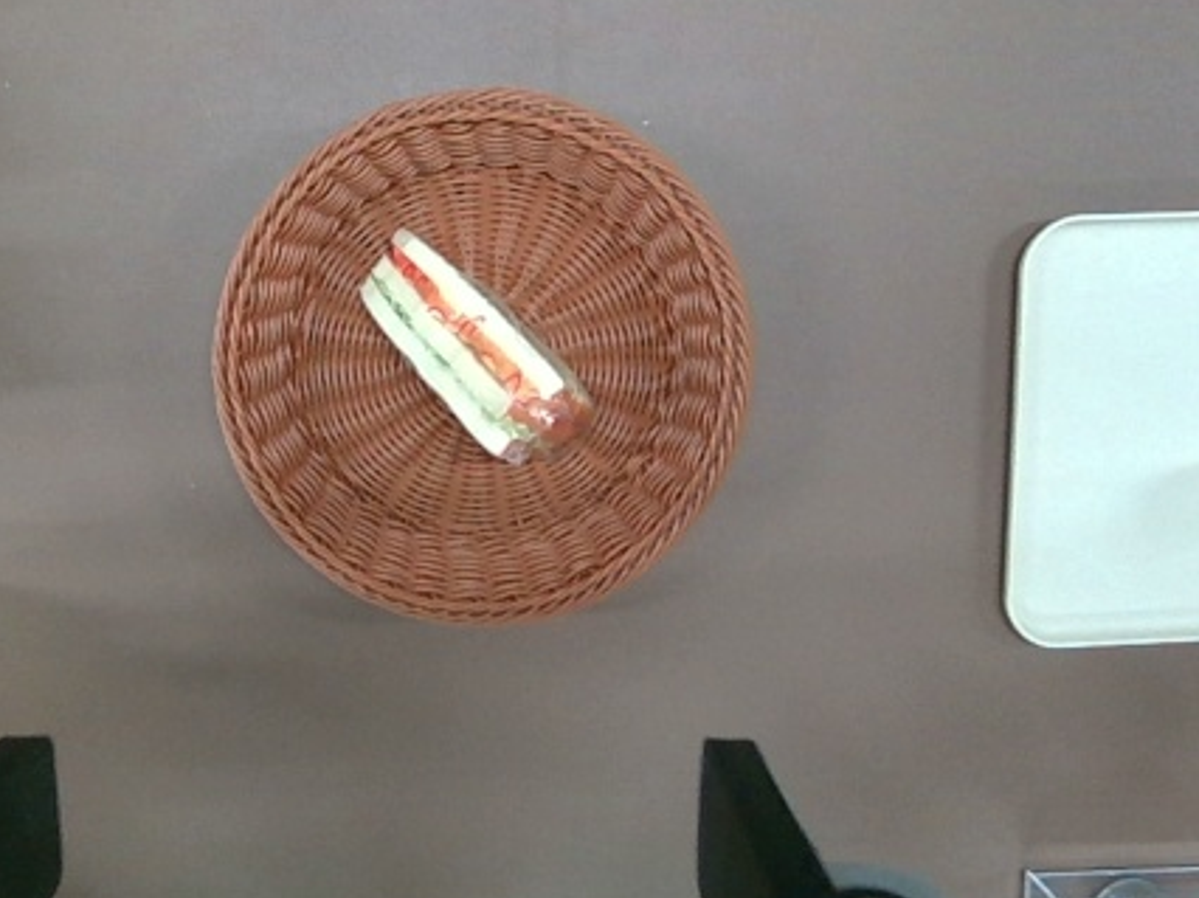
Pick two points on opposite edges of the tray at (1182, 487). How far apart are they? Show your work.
Physical size ≈ 25.4 cm
Endpoints: (1182, 215), (1182, 640)
Size in pixels = 640 - 215 = 425 px
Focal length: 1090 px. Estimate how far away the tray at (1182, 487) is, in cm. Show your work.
Depth = focal length × physical size / size in pixels = 1090 × 25.4 / 425 = 65.1 cm
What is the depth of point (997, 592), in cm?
65.3
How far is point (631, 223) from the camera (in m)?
0.585
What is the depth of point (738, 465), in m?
0.637
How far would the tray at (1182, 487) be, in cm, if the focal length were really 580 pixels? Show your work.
Depth = focal length × physical size / size in pixels = 580 × 25.4 / 425 = 34.7 cm
